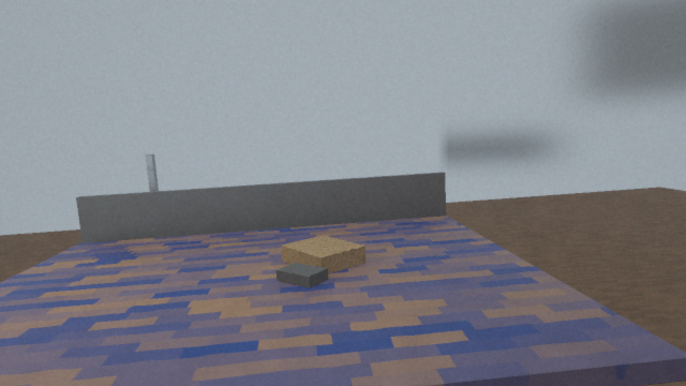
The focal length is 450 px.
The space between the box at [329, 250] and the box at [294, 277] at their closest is 0.9 centimetres.
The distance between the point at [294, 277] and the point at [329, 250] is 10.8 centimetres.
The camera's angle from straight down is 82°.
